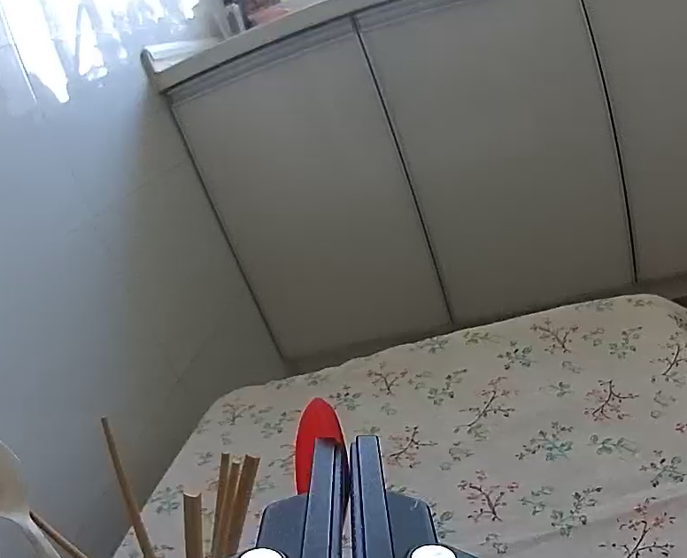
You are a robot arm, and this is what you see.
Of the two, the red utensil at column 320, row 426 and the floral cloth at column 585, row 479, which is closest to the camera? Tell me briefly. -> The red utensil is nearer.
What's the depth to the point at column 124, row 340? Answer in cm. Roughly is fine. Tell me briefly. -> The camera is 77 cm from the point at column 124, row 340.
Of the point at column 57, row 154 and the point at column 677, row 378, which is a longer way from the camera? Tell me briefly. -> The point at column 57, row 154, I'd say.
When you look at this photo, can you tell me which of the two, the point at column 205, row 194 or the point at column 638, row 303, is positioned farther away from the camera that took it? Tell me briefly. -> The point at column 205, row 194.
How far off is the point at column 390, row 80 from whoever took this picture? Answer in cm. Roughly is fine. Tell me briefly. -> Its depth is about 94 cm.
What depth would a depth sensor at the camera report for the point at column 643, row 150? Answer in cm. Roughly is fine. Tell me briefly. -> It's roughly 90 cm from the lens.
